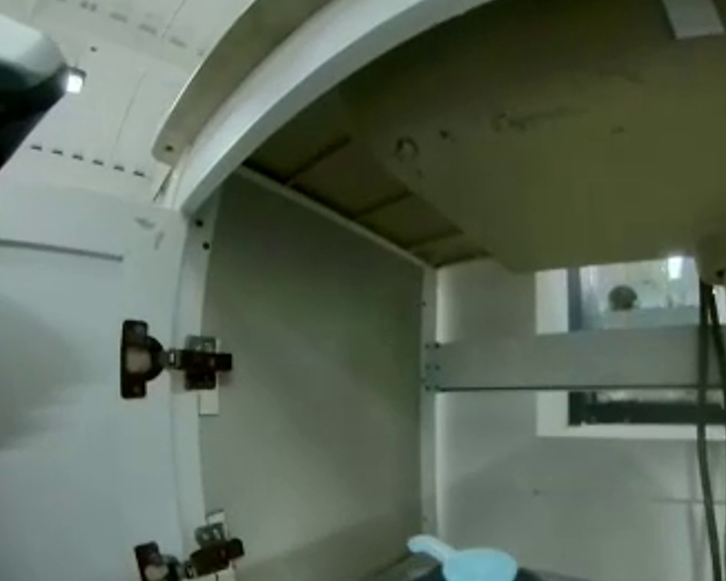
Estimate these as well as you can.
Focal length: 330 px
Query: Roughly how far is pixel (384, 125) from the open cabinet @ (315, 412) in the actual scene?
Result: around 12.4 inches
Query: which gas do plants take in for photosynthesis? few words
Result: Carbon dioxide
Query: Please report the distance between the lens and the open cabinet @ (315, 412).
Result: around 15.9 inches
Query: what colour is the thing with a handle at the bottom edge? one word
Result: Blue
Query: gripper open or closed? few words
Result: Can't tell from this view
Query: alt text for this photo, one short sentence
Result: A wide-angle view into an open cabinet with metal hinges on its door and a light blue object at the bottom.
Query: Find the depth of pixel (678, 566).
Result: around 8.4 inches
